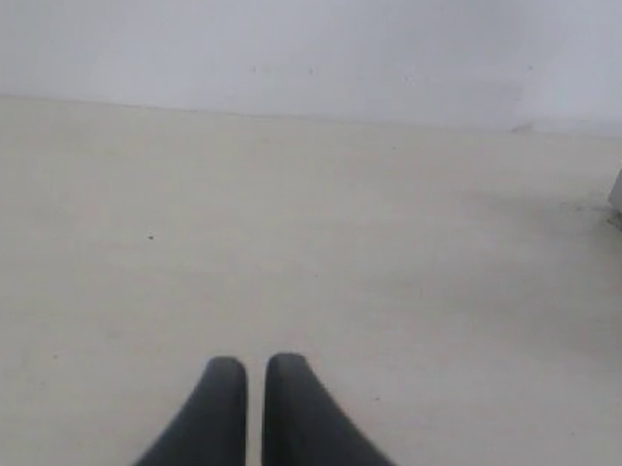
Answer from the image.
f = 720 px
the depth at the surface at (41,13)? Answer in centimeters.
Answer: Roughly 59.6 centimeters.
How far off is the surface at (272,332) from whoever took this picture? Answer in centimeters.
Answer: I'd estimate 41.5 centimeters.
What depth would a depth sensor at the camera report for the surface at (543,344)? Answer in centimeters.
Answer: Estimated at 44.5 centimeters.
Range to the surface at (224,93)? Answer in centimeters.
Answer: The depth is 66.3 centimeters.
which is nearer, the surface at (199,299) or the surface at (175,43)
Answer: The surface at (199,299), by the look of it.
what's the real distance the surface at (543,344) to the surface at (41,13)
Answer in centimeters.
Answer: My estimate is 46.5 centimeters.
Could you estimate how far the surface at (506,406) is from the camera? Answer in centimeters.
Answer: About 39.4 centimeters.
